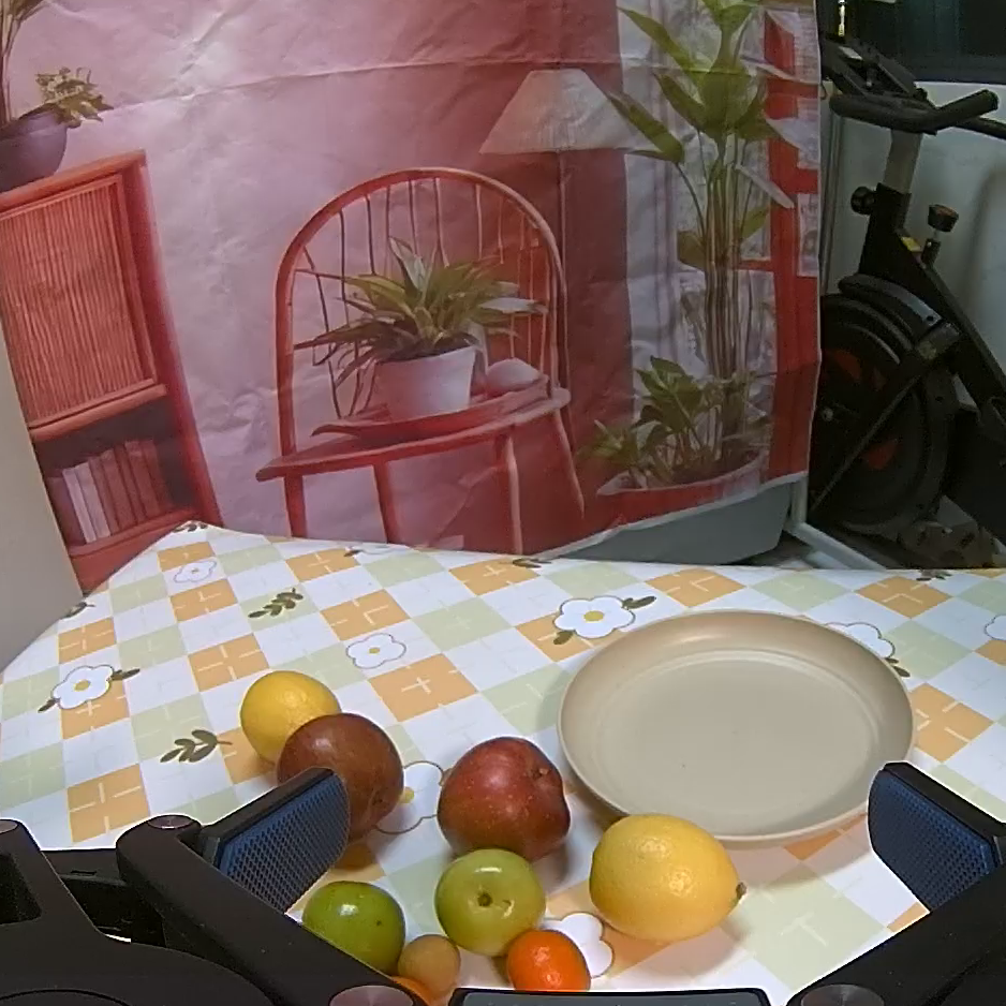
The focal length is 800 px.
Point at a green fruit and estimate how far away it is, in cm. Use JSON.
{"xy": [487, 896], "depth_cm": 31.4}
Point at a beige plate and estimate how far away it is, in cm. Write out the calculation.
Location: (755, 726)
Opposite edges: (559, 726), (912, 726)
Size in the image = 912 - 559 = 353 px
True size: about 19.5 cm
Depth = focal length * true size / size in the image = 800 * 19.5 / 353 = 44.2 cm
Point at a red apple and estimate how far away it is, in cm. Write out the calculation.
Location: (499, 799)
Opposite edges: (441, 788), (566, 804)
Size in the image = sqrt((566 - 441)^2 + (804 - 788)^2) = 126 px
True size: about 5.9 cm
Depth = focal length * true size / size in the image = 800 * 5.9 / 126 = 37.5 cm
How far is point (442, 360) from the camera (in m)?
1.042
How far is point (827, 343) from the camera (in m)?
1.441
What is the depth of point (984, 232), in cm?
136.8
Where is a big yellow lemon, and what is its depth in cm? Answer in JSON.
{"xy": [666, 882], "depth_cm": 30.8}
